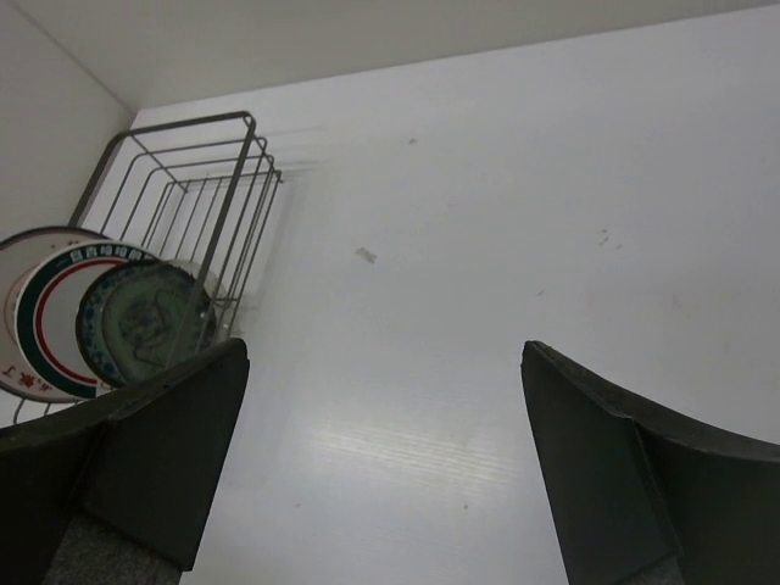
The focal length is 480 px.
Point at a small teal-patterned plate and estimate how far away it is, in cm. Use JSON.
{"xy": [134, 311], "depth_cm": 52.6}
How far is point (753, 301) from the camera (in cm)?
40.5
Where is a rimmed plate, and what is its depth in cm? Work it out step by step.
Pixel: (55, 287)
Opposite edges: (50, 382), (100, 242)
Apparent span = √((100 − 50)² + (382 − 242)²) = 149 px
Actual span ≈ 15.6 cm
Distance = focal length × actual span / apparent span = 480 × 15.6 / 149 = 50.3 cm
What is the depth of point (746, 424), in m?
0.370
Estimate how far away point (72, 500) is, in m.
0.071
